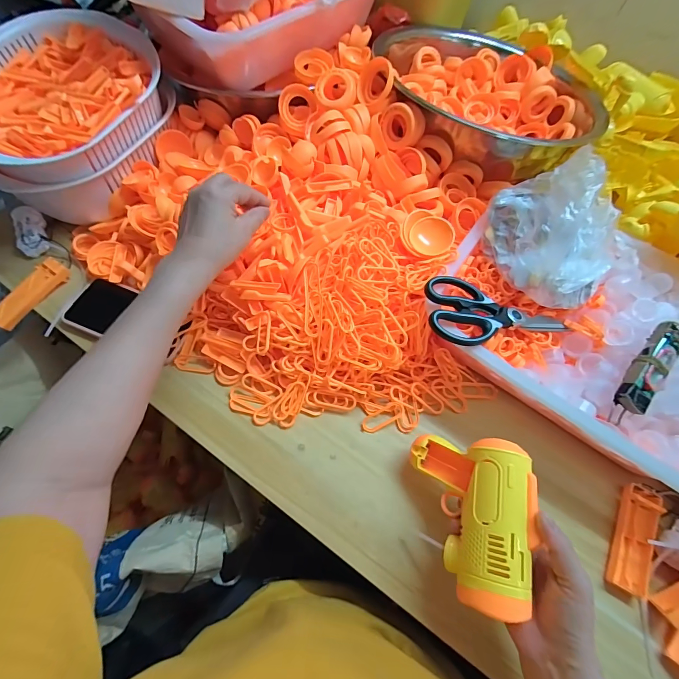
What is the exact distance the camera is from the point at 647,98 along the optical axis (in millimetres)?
595

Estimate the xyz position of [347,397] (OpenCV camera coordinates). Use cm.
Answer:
(0.9, 7.3, 43.0)

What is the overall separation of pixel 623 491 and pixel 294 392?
400 millimetres

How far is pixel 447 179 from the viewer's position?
517mm

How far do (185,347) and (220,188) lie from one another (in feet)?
0.706

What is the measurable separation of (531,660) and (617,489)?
22.5cm

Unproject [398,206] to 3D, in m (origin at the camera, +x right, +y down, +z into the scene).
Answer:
(0.083, -0.186, 0.482)

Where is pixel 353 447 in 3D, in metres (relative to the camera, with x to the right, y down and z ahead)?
(0.017, 0.131, 0.417)

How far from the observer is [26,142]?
1.391 feet

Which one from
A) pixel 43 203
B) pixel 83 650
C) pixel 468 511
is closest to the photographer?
pixel 83 650

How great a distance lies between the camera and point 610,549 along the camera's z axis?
37.4cm

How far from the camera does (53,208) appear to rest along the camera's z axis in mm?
572

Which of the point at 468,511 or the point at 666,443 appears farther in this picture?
the point at 666,443

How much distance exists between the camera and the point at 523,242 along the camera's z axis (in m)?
0.396

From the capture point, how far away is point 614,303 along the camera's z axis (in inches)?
17.02

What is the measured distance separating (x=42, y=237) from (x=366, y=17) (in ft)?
2.069

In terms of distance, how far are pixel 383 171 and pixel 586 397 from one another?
38.5 centimetres

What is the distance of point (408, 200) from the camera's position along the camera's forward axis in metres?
0.466

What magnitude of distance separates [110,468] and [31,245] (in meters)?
0.415

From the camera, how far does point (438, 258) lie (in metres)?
0.418

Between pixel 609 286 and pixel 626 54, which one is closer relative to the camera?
pixel 609 286

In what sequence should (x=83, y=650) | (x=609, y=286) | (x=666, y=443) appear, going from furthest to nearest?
1. (x=609, y=286)
2. (x=666, y=443)
3. (x=83, y=650)

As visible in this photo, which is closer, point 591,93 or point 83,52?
point 83,52
